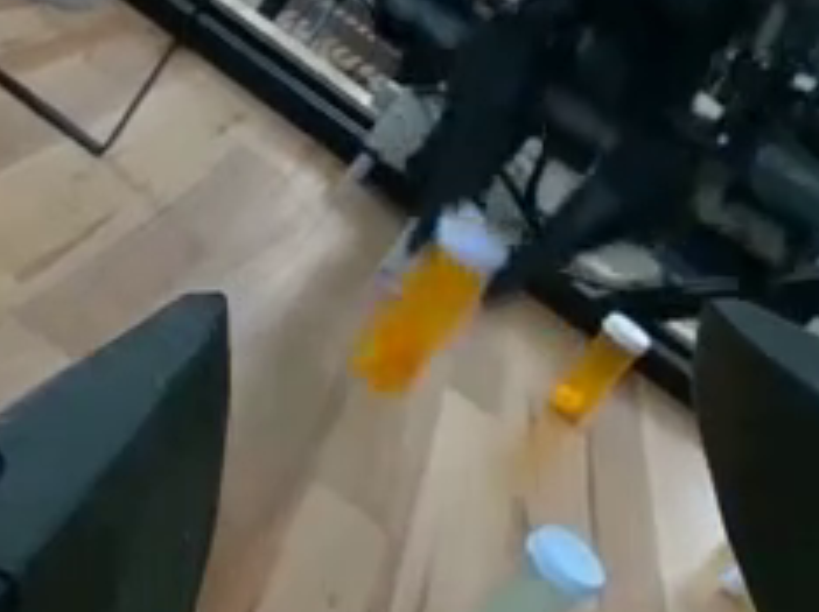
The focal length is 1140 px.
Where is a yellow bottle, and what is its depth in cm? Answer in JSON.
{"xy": [621, 344], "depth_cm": 62.2}
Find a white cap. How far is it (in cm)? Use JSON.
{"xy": [565, 561], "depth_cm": 37.0}
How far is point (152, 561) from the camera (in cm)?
8.0
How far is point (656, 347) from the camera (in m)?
0.771
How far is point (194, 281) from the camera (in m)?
0.508
